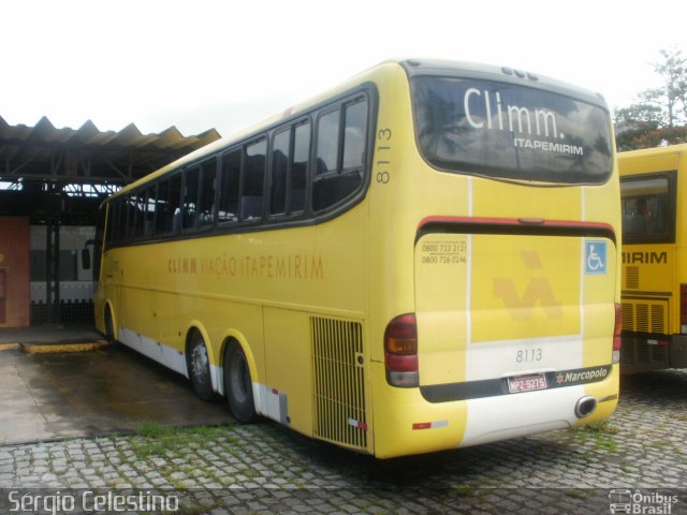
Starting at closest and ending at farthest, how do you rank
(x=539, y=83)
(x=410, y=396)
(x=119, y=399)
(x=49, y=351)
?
(x=410, y=396), (x=539, y=83), (x=119, y=399), (x=49, y=351)

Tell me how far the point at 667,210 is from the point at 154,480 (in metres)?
6.61

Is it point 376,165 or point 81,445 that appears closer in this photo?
point 376,165

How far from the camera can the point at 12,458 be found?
5.90 meters

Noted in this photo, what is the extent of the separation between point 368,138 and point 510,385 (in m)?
2.17

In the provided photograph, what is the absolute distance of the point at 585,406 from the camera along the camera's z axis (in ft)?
18.3

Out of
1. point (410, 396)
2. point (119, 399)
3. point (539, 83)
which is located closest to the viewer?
point (410, 396)

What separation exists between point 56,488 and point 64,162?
39.3ft

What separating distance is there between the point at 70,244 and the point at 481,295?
15071 mm

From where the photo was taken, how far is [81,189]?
18641 mm

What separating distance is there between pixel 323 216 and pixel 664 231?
4.97 meters

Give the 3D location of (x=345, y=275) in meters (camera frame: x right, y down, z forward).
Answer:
(0.01, 0.14, 5.18)

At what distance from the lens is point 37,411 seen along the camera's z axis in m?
7.80

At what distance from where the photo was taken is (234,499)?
5035 millimetres

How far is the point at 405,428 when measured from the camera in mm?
4715

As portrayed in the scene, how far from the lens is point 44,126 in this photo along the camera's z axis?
1294cm

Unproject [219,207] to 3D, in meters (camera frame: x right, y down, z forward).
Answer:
(-1.41, -0.57, 7.72)

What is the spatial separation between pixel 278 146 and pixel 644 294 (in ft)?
16.6

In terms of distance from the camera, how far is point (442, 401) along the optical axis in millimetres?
4883

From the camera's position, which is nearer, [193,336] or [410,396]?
[410,396]

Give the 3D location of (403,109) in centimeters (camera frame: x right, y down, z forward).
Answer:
(43, -106, 485)

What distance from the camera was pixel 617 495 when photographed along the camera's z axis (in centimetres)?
511

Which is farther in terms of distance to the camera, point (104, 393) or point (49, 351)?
point (49, 351)
